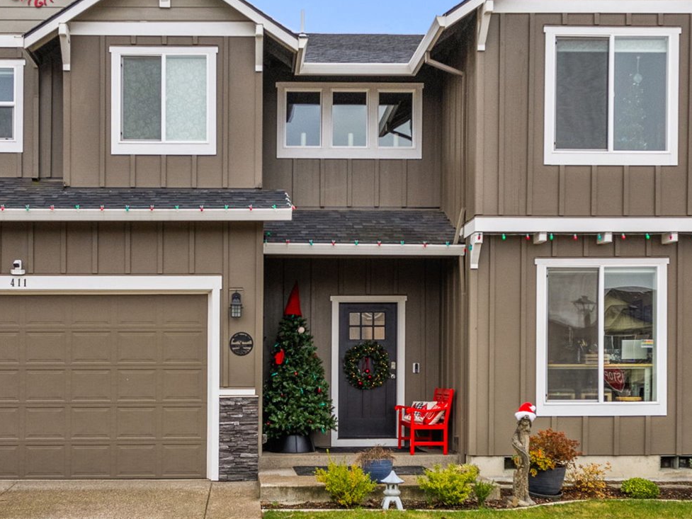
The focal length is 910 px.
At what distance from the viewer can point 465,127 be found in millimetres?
11606

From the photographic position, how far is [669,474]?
36.7 feet

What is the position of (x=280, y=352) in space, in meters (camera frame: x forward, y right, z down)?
(11.89, -0.86, 1.22)

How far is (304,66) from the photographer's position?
12445 millimetres

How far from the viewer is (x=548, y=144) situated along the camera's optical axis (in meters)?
11.2

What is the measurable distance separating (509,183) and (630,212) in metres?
1.49

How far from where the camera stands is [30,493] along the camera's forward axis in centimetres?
975

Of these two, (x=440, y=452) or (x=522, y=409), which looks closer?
(x=522, y=409)

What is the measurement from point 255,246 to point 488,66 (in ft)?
11.6

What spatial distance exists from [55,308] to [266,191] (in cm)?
297

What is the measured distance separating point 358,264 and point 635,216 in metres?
3.67

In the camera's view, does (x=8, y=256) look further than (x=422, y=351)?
No

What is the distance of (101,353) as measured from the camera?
1078 cm

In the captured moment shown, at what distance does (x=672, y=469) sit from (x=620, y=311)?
2015 millimetres

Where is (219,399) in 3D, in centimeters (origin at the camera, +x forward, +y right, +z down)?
(1073, -152, 168)

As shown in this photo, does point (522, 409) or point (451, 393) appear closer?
point (522, 409)

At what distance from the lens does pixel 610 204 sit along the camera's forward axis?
440 inches

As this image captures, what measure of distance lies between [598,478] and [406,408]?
9.24 ft

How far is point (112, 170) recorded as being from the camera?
11273 millimetres

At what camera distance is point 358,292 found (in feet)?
41.9

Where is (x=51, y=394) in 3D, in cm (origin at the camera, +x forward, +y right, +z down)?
(1069, -356, 163)
